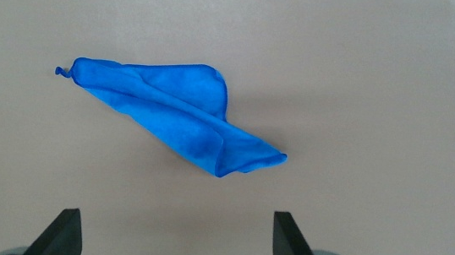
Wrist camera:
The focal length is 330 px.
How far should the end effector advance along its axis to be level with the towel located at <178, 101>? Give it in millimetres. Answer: 376 millimetres
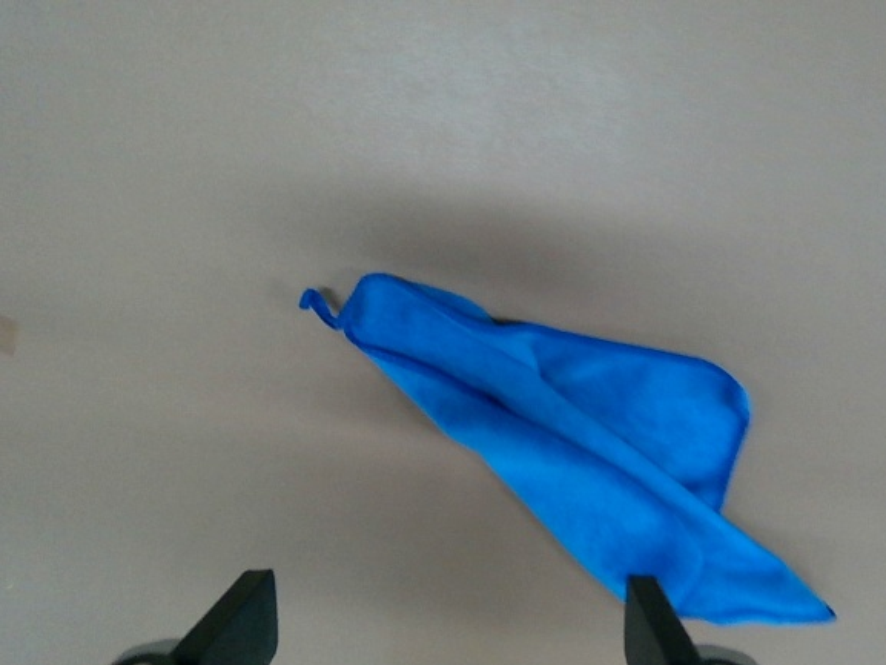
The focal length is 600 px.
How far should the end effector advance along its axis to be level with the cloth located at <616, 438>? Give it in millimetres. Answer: 197 millimetres
